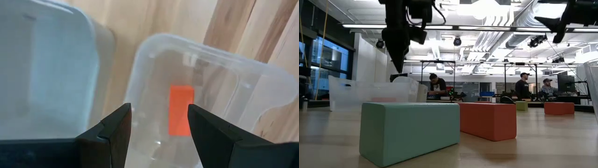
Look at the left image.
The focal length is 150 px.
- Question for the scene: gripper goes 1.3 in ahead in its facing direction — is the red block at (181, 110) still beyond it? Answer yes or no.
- Yes.
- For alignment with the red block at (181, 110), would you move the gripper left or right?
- Right.
